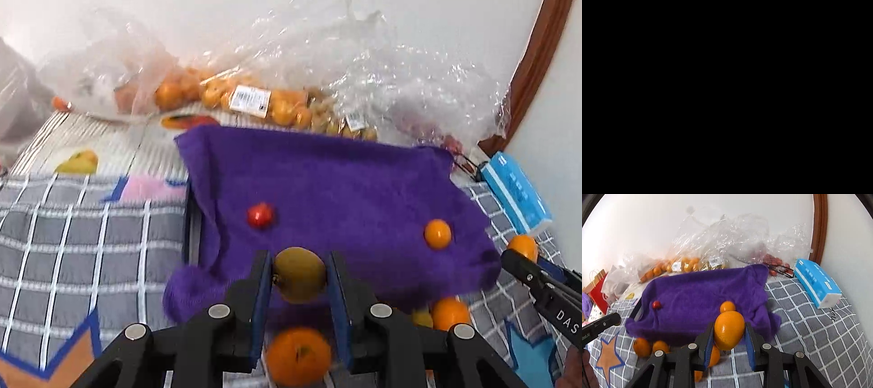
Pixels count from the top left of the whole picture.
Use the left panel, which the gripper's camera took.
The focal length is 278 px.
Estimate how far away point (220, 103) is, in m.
0.386
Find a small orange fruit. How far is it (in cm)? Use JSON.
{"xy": [438, 233], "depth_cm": 27.4}
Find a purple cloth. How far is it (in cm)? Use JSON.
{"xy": [339, 185], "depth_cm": 32.1}
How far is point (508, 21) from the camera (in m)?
0.411
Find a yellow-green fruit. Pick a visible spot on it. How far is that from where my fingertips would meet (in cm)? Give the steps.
Where the fingertips would meet: at (297, 260), depth ~ 13.1 cm
Yellow-green fruit: at (300, 274), depth ~ 11.2 cm
Forward = object depth - fingertip depth = 11.2 - 13.1 = -1.9 cm
Right of the fingertips ~ 0.1 cm
Down from the fingertips ~ 0.1 cm
Distance = sqrt(forward**2 + right**2 + down**2) = sqrt((-1.9)**2 + 0.1**2 + 0.1**2) = 1.9 cm
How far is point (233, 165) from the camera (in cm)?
29.4
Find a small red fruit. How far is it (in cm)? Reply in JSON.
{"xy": [260, 215], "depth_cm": 23.8}
